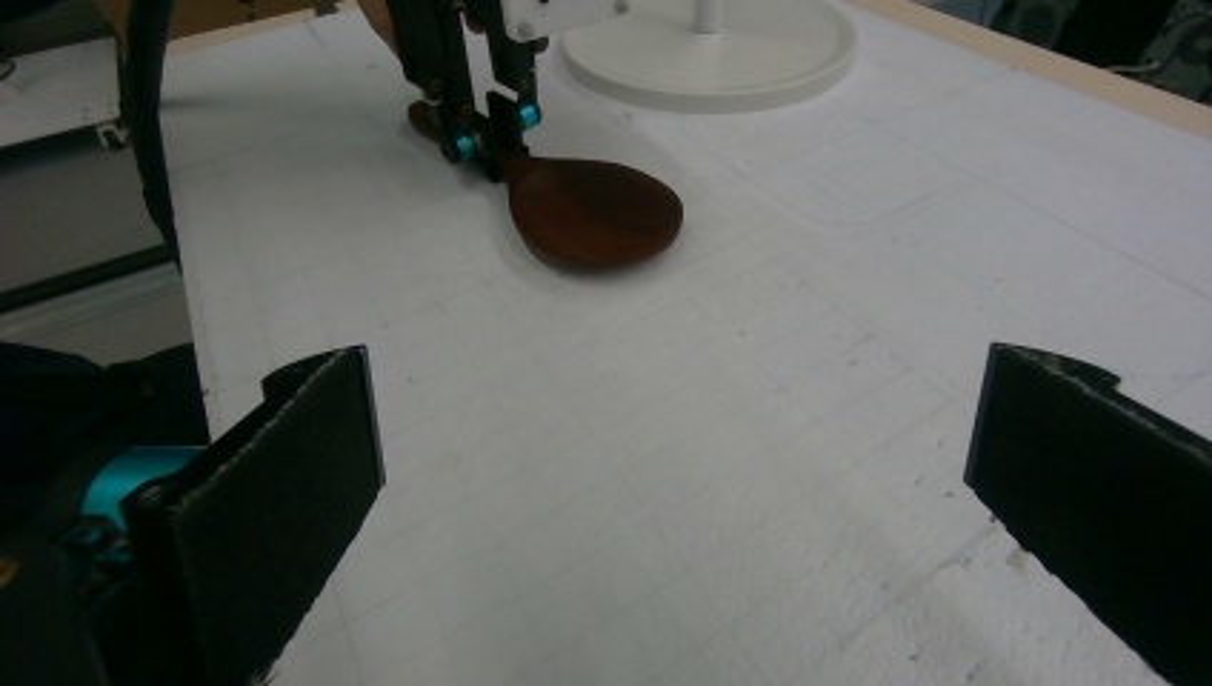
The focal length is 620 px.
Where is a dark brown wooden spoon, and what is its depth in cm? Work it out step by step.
Position in the image: (595, 212)
Opposite edges: (511, 208), (679, 223)
Apparent span = √((679 - 511)² + (223 - 208)²) = 169 px
True span ≈ 8.2 cm
Distance from the camera = focal length × true span / apparent span = 620 × 8.2 / 169 = 30.1 cm
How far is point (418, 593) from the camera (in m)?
0.19
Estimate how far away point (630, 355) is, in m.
0.25
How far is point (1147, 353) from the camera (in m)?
0.24
